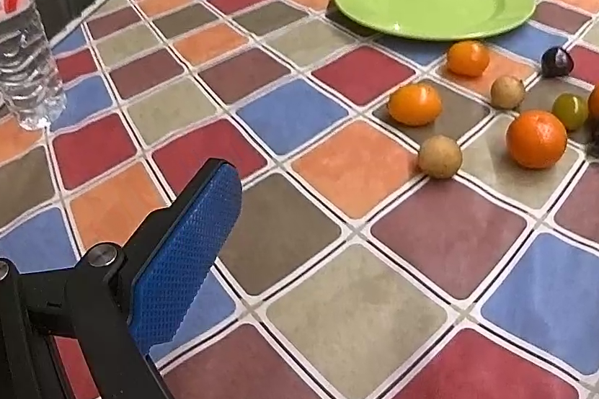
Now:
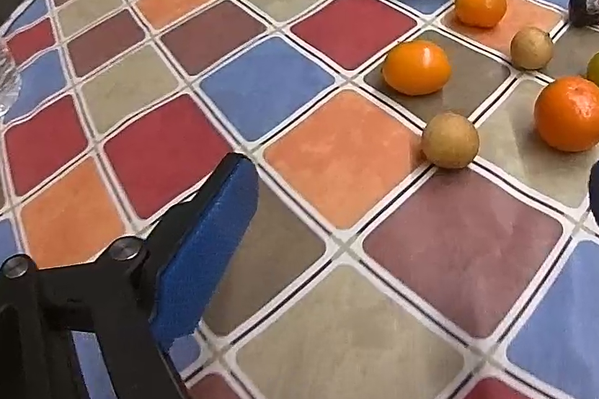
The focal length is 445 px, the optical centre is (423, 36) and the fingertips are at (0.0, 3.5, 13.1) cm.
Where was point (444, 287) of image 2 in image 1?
[433, 262]
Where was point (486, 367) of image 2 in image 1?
[464, 321]
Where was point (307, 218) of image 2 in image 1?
[327, 211]
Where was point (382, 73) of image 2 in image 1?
[387, 108]
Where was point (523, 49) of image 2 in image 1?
[500, 92]
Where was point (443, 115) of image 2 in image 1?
[435, 139]
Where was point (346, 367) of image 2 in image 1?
[355, 318]
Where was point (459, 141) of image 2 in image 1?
[446, 157]
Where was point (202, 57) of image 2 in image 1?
[236, 91]
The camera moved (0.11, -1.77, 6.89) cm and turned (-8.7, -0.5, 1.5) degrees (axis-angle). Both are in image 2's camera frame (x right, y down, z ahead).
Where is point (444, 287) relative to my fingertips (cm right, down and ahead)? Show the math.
Same point in image 1: (433, 262)
Lens distortion: large, but it has little effect on this depth
Without the rotation = (433, 262) rotated by (8.7, 0.5, -1.5) degrees = (441, 182)
Shift in y = 182 - 287 = -105 px
Pixels from centre = 182 - 36 = 146 px
Depth = (focal length * move down - pixels from centre * move ahead) / shift = (445 * (-1.77) - 146 * 6.89) / (-105) = (-787.65 - 1005.94) / (-105) = -1793.59 / (-105) = 17.1 cm
Right of the camera: about 0.9 cm
Down from the camera: about 10.9 cm
From the fingertips = (right, down, depth) - fingertips = (0.9, 10.9, 17.1) - (0.0, 3.5, 13.1) = (0.9, 7.4, 4.0) cm
Between the fingers? no
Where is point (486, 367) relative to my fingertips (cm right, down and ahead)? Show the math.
Same point in image 1: (464, 321)
Lens distortion: too large to triangulate
Estimated depth: about 13.4 cm
Right of the camera: about 2.4 cm
Down from the camera: about 12.6 cm
From the fingertips = (right, down, depth) - fingertips = (2.4, 12.6, 13.4) - (0.0, 3.5, 13.1) = (2.4, 9.1, 0.3) cm
Between the fingers? no
